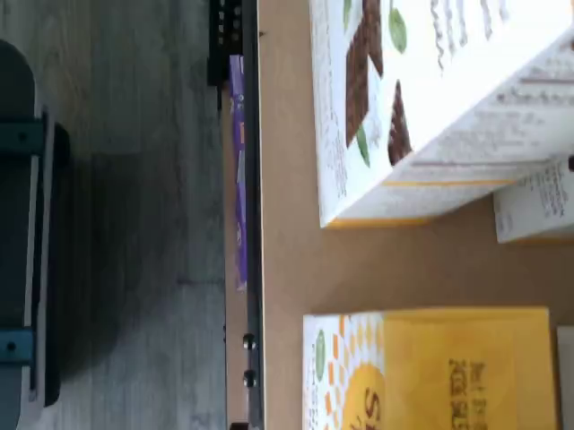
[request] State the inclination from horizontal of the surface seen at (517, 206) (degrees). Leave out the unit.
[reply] 88
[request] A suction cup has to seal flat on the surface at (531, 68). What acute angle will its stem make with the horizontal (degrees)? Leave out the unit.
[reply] 1
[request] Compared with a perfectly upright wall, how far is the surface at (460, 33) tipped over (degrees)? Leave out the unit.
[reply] 0
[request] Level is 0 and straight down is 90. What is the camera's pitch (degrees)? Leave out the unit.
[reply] 76
